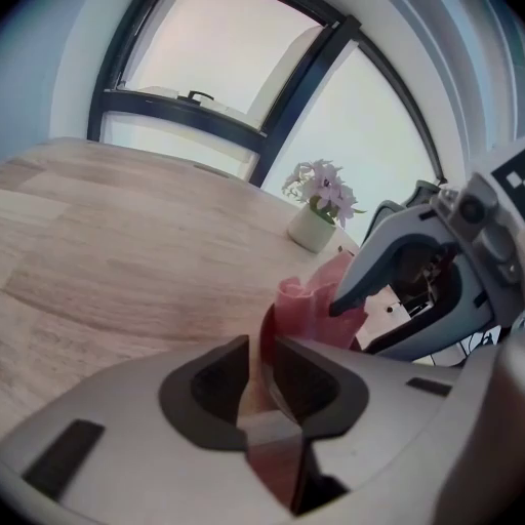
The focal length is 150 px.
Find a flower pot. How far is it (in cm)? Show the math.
Location: (313, 220)
Endpoints: (293, 217), (327, 243)
Span in pixels = √((327 − 293)² + (243 − 217)²) = 43 px
Real span ≈ 10.1 cm
Depth = focal length × real span ÷ span in pixels = 150 × 10.1 ÷ 43 = 35.2 cm
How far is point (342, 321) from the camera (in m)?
0.128
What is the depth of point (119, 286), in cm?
11.5
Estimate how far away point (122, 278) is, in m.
0.122
